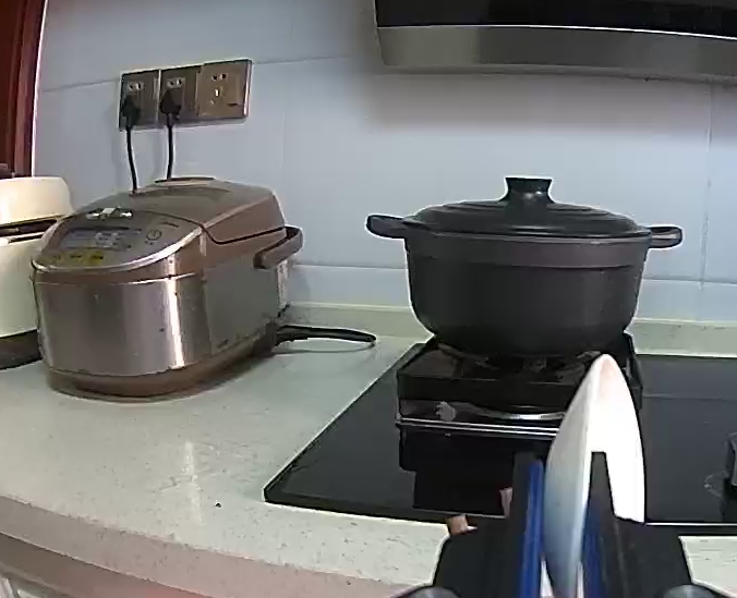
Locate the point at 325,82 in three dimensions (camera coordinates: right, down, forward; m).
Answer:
(-0.074, -0.312, 0.951)

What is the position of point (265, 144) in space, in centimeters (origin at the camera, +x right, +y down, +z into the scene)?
(-16.3, -22.9, 99.6)

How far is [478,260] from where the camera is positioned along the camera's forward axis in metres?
0.550

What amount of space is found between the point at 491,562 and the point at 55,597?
1.805ft

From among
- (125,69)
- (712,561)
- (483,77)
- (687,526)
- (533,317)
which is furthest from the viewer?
(125,69)

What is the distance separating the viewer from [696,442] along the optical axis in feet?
1.665

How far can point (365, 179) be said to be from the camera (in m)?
0.955

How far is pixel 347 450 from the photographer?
0.534 metres

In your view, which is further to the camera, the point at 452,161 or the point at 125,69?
the point at 125,69

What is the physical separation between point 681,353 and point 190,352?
596mm

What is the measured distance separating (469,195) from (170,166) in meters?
0.489

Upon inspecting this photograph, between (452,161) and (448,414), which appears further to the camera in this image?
(452,161)

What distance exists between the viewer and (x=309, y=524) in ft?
1.412

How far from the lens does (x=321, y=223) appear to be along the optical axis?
987mm

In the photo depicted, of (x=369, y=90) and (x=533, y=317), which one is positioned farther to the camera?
(x=369, y=90)

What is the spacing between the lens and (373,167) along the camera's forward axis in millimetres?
948

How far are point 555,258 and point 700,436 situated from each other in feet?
0.669

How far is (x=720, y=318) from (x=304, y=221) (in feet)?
2.005

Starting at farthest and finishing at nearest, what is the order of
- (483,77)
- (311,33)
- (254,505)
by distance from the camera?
(311,33) → (483,77) → (254,505)

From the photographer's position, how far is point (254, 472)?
519 mm

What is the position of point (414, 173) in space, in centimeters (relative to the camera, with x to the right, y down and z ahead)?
(6.1, -17.4, 93.1)

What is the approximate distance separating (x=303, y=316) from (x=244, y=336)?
0.720ft

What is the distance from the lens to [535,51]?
765mm
